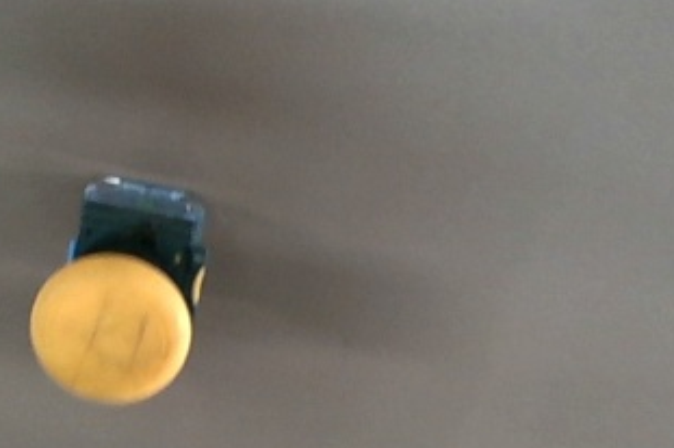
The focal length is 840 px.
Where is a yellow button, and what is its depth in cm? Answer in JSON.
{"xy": [109, 321], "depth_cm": 20.2}
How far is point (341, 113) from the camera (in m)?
0.26
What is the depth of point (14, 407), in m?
0.30
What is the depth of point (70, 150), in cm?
26.5
